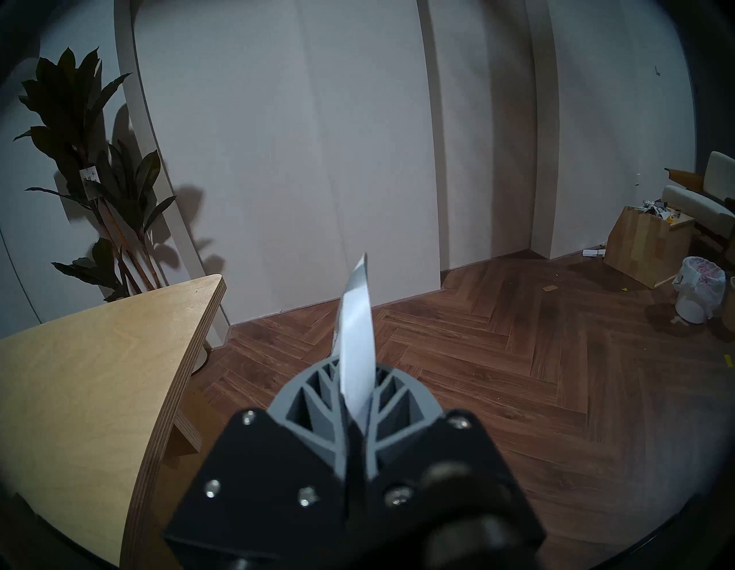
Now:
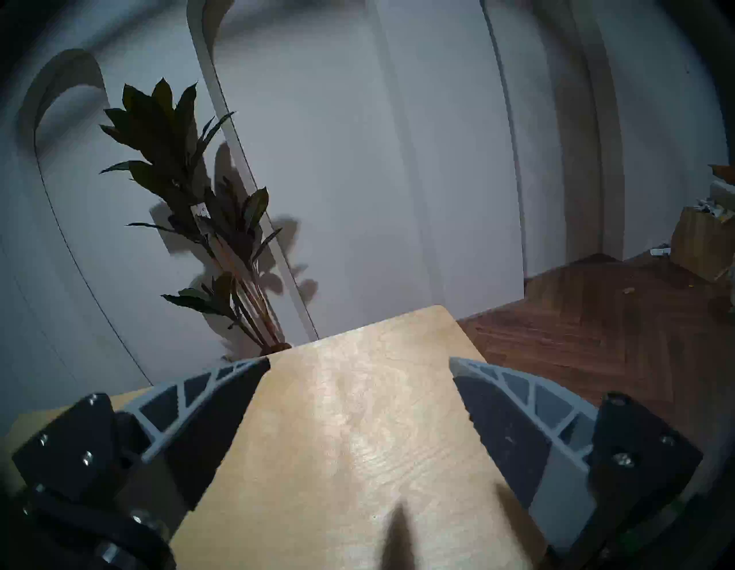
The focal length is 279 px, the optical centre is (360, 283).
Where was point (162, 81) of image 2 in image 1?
[67, 50]
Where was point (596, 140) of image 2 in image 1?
[533, 133]
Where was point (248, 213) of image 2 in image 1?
[139, 178]
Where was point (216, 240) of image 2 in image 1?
[105, 206]
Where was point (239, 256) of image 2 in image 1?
[129, 225]
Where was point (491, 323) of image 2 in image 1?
[402, 312]
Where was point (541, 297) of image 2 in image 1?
[457, 290]
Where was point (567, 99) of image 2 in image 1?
[505, 86]
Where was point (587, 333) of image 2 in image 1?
[496, 328]
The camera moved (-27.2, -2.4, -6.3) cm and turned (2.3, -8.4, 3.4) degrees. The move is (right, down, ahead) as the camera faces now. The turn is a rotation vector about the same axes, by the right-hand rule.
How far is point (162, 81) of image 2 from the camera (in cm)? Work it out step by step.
Same point in image 1: (67, 50)
Lens distortion: too large to triangulate
Depth ≈ 76.3 cm
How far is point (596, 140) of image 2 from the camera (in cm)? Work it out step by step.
Same point in image 1: (533, 133)
Lens distortion: too large to triangulate
Depth ≈ 146.9 cm
